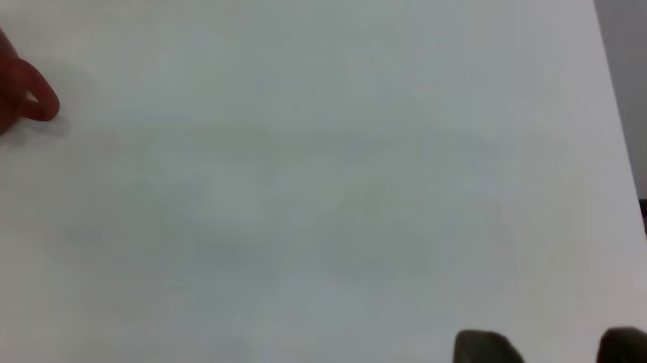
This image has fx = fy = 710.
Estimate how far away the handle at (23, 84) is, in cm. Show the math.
Physical size: about 6.1 cm
Endpoints: (2, 56), (49, 120)
Size in pixels = sqrt((49 - 2)^2 + (120 - 56)^2) = 79 px
Depth = focal length * physical size / size in pixels = 710 * 6.1 / 79 = 54.8 cm
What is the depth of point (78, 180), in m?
0.550
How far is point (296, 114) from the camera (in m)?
0.579
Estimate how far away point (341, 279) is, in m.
0.510
